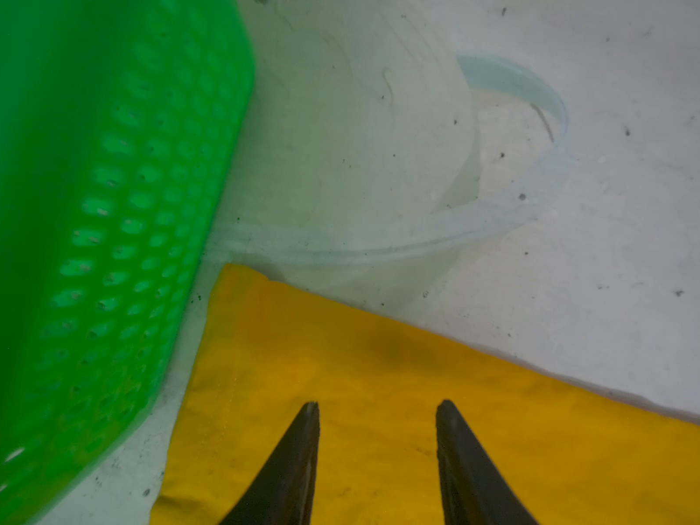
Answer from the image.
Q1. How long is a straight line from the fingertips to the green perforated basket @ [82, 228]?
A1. Approx. 94 mm.

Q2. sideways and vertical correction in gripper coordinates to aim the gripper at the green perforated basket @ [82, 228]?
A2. 72 mm left, 60 mm up.

